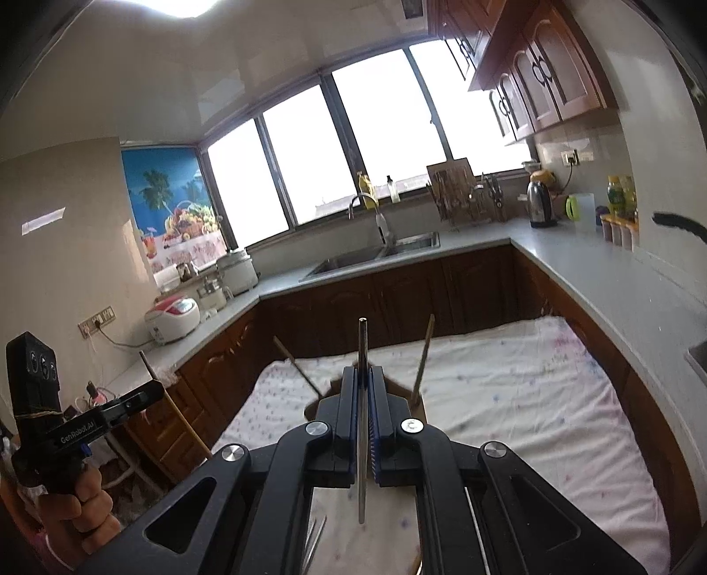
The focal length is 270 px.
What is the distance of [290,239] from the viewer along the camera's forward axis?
208.8 cm

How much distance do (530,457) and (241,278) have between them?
6.325 ft

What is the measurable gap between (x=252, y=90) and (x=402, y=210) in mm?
1553

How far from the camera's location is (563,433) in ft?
0.924

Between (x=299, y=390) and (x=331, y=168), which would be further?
(x=331, y=168)

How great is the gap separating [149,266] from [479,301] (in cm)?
199.2

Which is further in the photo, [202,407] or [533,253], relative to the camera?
[202,407]

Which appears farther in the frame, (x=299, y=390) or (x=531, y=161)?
(x=531, y=161)

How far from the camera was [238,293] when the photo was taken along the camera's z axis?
182.7 centimetres

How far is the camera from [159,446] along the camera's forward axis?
0.766 metres

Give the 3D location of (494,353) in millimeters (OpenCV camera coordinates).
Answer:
(287, 108, 519)

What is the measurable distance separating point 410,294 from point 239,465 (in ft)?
4.395

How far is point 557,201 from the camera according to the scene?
44.42 inches

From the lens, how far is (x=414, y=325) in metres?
1.426

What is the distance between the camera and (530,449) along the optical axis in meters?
0.292

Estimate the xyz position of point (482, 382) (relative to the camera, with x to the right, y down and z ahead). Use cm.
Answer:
(23.5, 15.1, 46.4)

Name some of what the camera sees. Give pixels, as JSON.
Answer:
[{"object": "wooden chopstick", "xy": [174, 407]}, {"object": "metal chopstick", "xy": [363, 424]}]

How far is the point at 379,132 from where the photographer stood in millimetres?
1714
